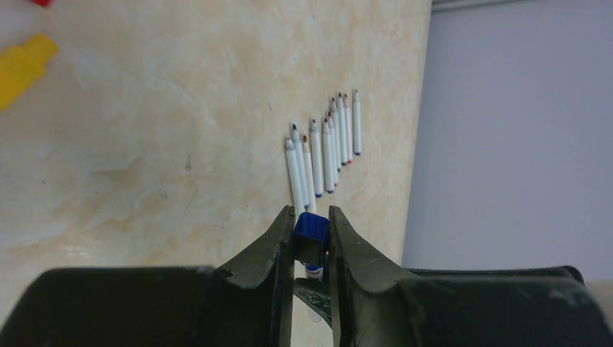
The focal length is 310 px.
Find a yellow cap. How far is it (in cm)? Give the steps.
Pixel: (39, 47)
Endpoints: (31, 57), (50, 39)
Apparent span = sqrt((50 - 31)^2 + (57 - 39)^2) = 26 px
Actual span: about 1.1 cm
Depth = focal length * actual span / apparent span = 310 * 1.1 / 26 = 13.1 cm
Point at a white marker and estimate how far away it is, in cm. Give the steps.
Pixel: (316, 135)
Endpoints: (314, 119), (320, 196)
Apparent span = sqrt((320 - 314)^2 + (196 - 119)^2) = 77 px
Actual span: about 8.3 cm
Depth = focal length * actual span / apparent span = 310 * 8.3 / 77 = 33.4 cm
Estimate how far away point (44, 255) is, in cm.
14.2
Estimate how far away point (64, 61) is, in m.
0.139
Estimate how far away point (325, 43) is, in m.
0.327
